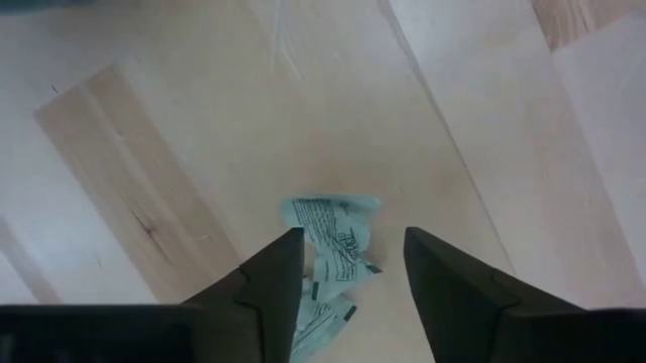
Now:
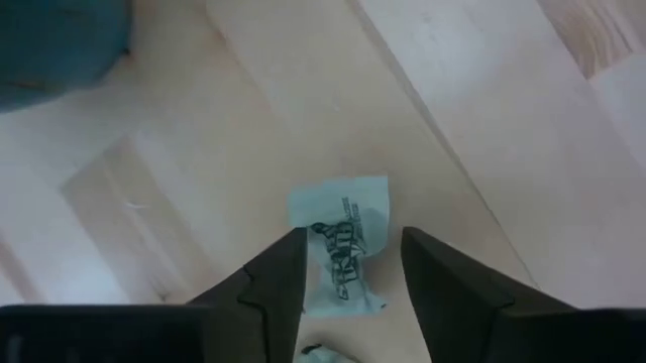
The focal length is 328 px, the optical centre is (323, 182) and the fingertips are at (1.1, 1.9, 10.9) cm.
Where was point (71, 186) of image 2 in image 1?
[48, 111]
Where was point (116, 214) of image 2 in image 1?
[101, 143]
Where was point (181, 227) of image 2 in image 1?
[172, 161]
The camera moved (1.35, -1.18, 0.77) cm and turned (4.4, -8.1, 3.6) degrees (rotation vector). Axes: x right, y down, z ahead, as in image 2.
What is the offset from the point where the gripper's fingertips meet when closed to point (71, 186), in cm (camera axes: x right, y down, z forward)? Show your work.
Same point in image 1: (48, 111)
Lens distortion: small
Corrected for the turn = (48, 111) rotated by (-4.4, 8.1, -3.6) degrees = (119, 157)
Parallax in x = 119 − 71 = 48 px
Pixels from centre = 119 − 323 = -204 px
Depth = (focal length × move right − pixels from centre × move ahead) ÷ parallax = (328 × 1.35 − (-204) × 0.77) ÷ 48 = (442.8 − (-157.08)) ÷ 48 = 599.88 ÷ 48 = 12.5 cm
Right of the camera ≈ -9.8 cm
Down from the camera ≈ 0.1 cm
Offset = (right, down, depth) − fingertips = (-9.8, 0.1, 12.5) − (1.1, 1.9, 10.9) = (-10.9, -1.8, 1.6) cm
If I closed now, would that point be between the fingertips? no
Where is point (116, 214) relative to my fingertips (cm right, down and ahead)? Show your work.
Same point in image 1: (101, 143)
Lens distortion: small
Corrected for the turn = (101, 143) rotated by (-4.4, 8.1, -3.6) degrees = (163, 182)
Parallax in x = 163 − 116 = 47 px
Pixels from centre = 163 − 323 = -160 px
Depth = (focal length × move right − pixels from centre × move ahead) ÷ parallax = (328 × 1.35 − (-160) × 0.77) ÷ 47 = (442.8 − (-123.2)) ÷ 47 = 566 ÷ 47 = 12.0 cm
Right of the camera = (x − centre x) × depth ÷ focal length = (116 − 323) × 12.0 ÷ 328 = -7.6 cm
Down from the camera = (y − centre y) × depth ÷ focal length = (214 − 182) × 12.0 ÷ 328 = 1.2 cm
Offset = (right, down, depth) − fingertips = (-7.6, 1.2, 12.0) − (1.1, 1.9, 10.9) = (-8.7, -0.7, 1.1) cm
If I closed now, would that point be between the fingertips? no
